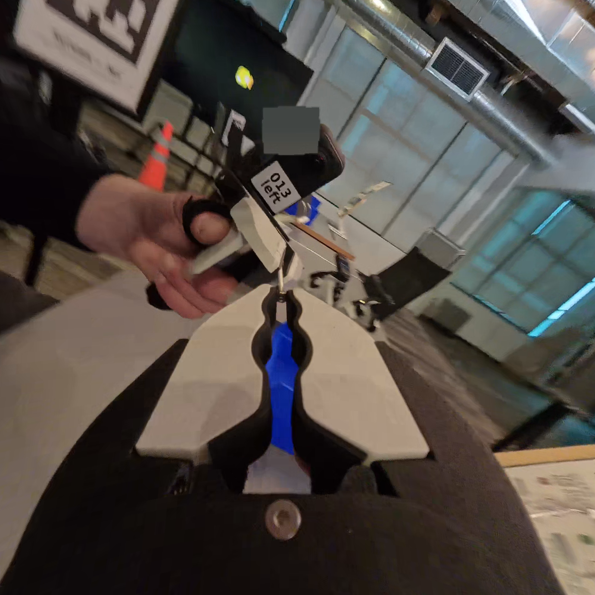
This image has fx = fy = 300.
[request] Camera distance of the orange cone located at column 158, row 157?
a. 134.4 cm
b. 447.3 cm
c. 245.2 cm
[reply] c
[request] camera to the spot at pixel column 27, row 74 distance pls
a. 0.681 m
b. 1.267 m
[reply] b
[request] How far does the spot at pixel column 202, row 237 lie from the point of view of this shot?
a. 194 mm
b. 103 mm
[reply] a
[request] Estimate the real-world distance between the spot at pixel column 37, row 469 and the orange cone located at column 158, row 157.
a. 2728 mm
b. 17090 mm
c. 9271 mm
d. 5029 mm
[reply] a
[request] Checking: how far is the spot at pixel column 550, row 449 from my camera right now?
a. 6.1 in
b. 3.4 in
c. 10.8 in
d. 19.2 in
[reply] c
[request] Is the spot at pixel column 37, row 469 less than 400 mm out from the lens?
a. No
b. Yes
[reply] b
